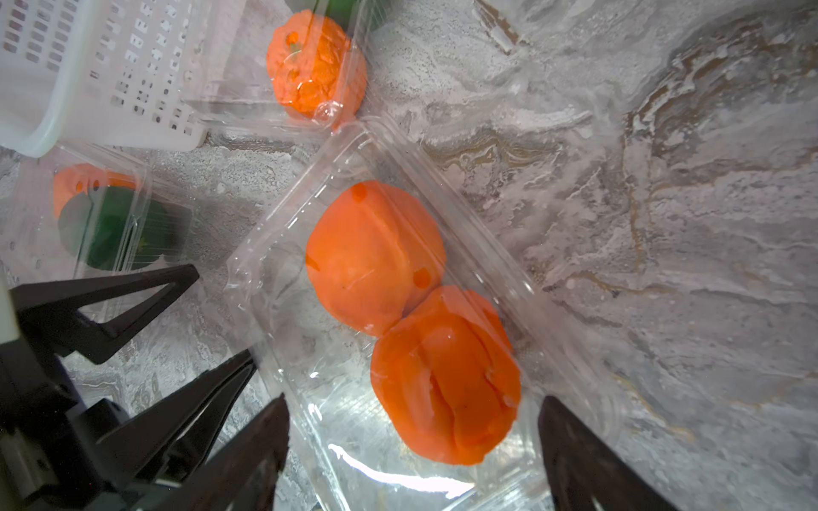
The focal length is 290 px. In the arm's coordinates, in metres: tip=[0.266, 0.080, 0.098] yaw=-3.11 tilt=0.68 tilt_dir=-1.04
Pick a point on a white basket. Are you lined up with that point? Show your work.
White basket: pixel (89, 55)
Where the gripper would land if lowered vertically: (434, 387)
Offset right in the picture ≈ -0.214 m
Offset up in the picture ≈ 0.172 m
Picture right, in the arm's axes = (cos(yaw), sin(yaw)) = (cos(-3.11), sin(-3.11)) = (-1.000, -0.032)
Picture up, in the arm's axes = (-sin(yaw), cos(yaw)) = (0.032, -1.000)
Move = offset right × picture right + offset up × picture up = -0.214 × (-1.000, -0.032) + 0.172 × (0.032, -1.000) = (0.220, -0.165) m
New position = tip + move = (0.266, 0.080) + (0.220, -0.165) = (0.486, -0.085) m
Length of the move = √(0.220² + (-0.165)²) = 0.275 m
Lined up (within 0.02 m)? 0.275 ≥ 0.02, so no
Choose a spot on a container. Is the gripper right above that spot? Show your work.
Container: pixel (313, 355)
Where the gripper would land if lowered vertically: (434, 387)
Offset right in the picture ≈ -0.114 m
Offset up in the picture ≈ -0.010 m, after correcting for the viewing angle (in raw pixels, the point is above the landing spot)
Picture right, in the arm's axes = (cos(yaw), sin(yaw)) = (cos(-3.11), sin(-3.11)) = (-1.000, -0.032)
Picture up, in the arm's axes = (-sin(yaw), cos(yaw)) = (0.032, -1.000)
Move = offset right × picture right + offset up × picture up = -0.114 × (-1.000, -0.032) + (-0.010) × (0.032, -1.000) = (0.114, 0.014) m
New position = tip + move = (0.266, 0.080) + (0.114, 0.014) = (0.380, 0.094) m
Length of the move = √(0.114² + 0.014²) = 0.115 m
Lined up (within 0.02 m)? 0.115 ≥ 0.02, so no
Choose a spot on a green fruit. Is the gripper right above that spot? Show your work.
Green fruit: pixel (92, 242)
Where the gripper would land if lowered vertically: (434, 387)
Offset right in the picture ≈ -0.259 m
Offset up in the picture ≈ 0.067 m
Picture right, in the arm's axes = (cos(yaw), sin(yaw)) = (cos(-3.11), sin(-3.11)) = (-1.000, -0.032)
Picture up, in the arm's axes = (-sin(yaw), cos(yaw)) = (0.032, -1.000)
Move = offset right × picture right + offset up × picture up = -0.259 × (-1.000, -0.032) + 0.067 × (0.032, -1.000) = (0.261, -0.059) m
New position = tip + move = (0.266, 0.080) + (0.261, -0.059) = (0.527, 0.021) m
Length of the move = √(0.261² + (-0.059)²) = 0.268 m
Lined up (within 0.02 m)? 0.268 ≥ 0.02, so no
